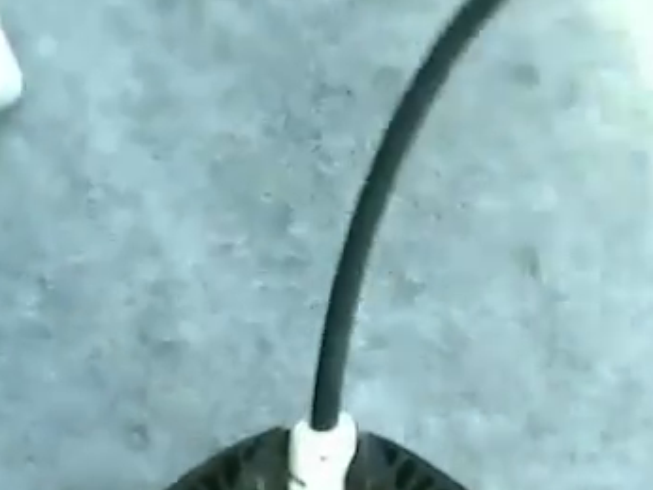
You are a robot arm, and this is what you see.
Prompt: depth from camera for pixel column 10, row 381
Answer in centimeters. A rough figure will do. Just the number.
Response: 17

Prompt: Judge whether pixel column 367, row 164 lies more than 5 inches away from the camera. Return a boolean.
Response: True

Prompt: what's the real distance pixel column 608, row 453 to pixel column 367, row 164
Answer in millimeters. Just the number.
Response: 82

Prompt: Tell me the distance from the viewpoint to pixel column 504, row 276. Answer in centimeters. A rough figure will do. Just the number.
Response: 16

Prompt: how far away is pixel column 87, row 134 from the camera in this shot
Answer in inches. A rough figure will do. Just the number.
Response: 6

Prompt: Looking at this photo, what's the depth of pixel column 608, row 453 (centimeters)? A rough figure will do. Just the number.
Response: 18

